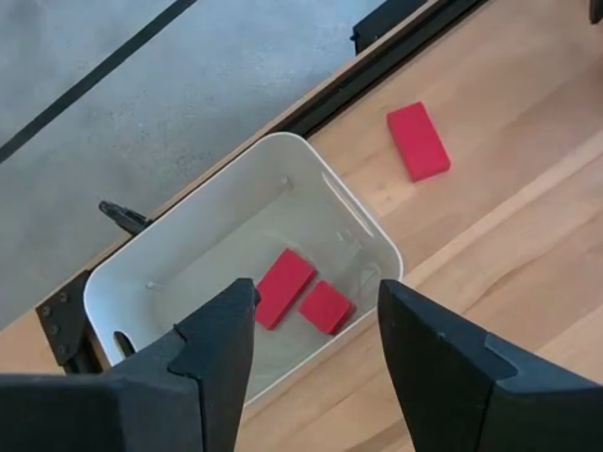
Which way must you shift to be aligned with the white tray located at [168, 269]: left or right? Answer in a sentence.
The white tray located at [168, 269] lies to the gripper's left.
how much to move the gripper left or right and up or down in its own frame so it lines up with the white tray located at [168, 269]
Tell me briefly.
Move 10.3 centimeters to the left and 9.3 centimeters down.
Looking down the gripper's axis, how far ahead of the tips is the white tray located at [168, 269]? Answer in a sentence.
The approach depth from the fingertips to the white tray located at [168, 269] is about 21.5 centimeters.
